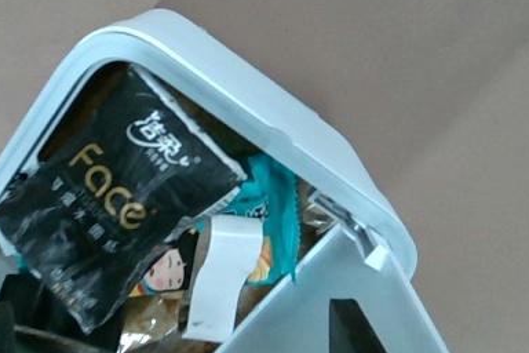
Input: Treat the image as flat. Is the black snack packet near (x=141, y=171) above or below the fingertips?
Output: In the image, the black snack packet near (x=141, y=171) is above the fingertips.
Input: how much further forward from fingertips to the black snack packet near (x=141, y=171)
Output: Close to 2.8 cm.
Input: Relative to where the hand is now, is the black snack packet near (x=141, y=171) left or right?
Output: The black snack packet near (x=141, y=171)? left.
